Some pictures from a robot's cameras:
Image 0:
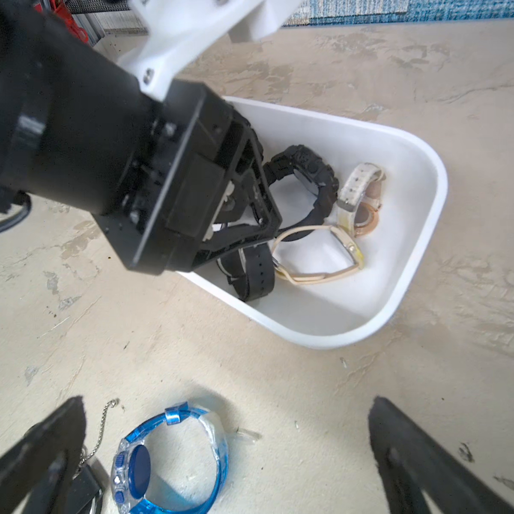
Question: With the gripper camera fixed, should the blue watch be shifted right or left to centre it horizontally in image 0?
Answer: Right.

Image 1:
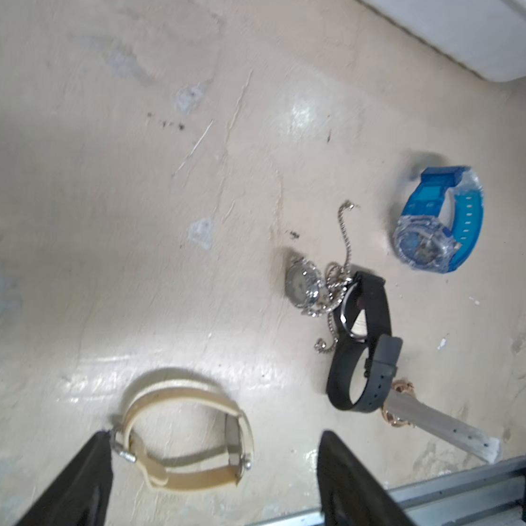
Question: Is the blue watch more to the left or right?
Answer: Right.

